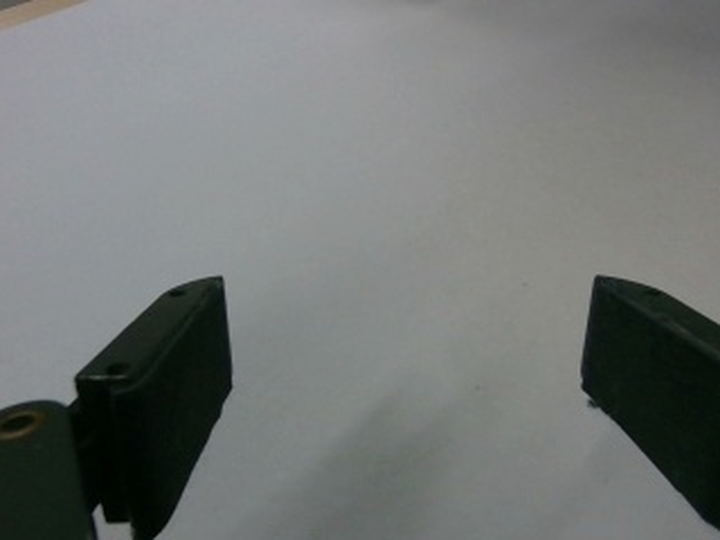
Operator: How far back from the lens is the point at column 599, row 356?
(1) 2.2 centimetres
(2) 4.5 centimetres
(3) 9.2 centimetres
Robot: (3)
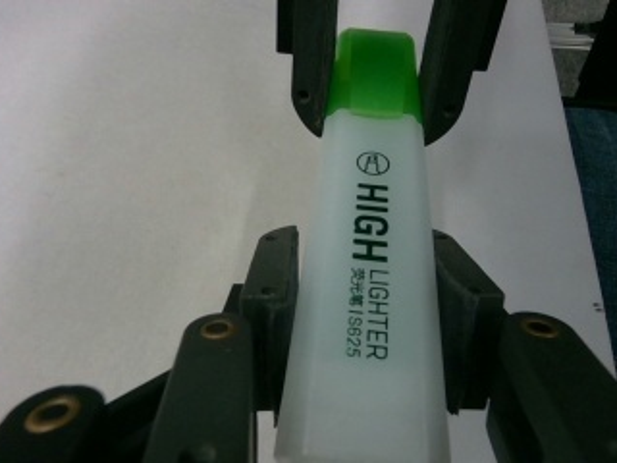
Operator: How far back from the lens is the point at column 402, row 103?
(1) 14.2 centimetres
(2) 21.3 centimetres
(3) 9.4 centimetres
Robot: (3)
